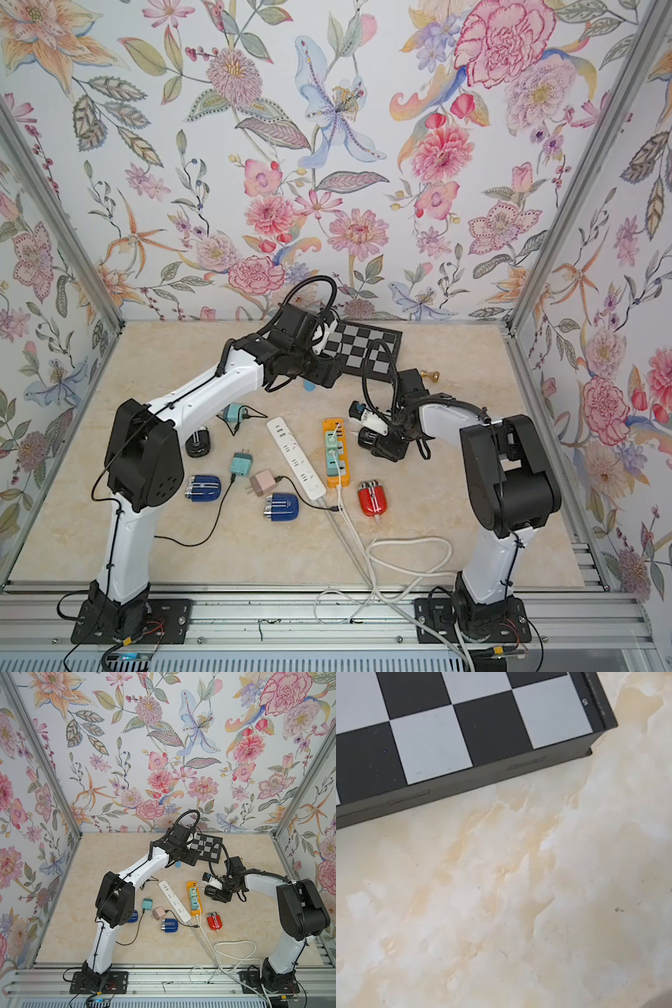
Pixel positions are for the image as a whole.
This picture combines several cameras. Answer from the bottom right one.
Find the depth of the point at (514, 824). 271 mm
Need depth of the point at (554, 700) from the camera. 254 mm
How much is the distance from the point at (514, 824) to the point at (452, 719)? 71 mm
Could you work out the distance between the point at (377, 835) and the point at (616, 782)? 154 mm
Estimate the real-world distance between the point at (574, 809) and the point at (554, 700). 64 mm
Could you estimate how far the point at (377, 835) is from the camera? 251 mm
